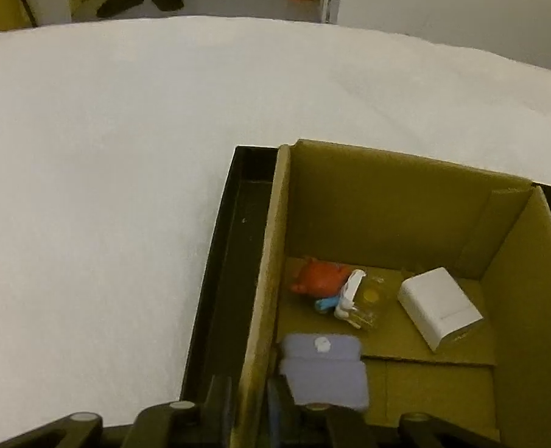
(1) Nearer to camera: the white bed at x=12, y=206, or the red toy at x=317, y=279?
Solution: red toy
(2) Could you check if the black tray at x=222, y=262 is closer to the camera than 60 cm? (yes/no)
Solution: Yes.
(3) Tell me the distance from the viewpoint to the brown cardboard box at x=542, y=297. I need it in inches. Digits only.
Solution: 8.0
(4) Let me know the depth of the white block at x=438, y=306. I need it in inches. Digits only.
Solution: 9.7
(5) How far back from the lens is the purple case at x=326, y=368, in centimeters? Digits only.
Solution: 20.1
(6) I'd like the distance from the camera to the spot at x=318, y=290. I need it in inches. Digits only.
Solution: 9.7
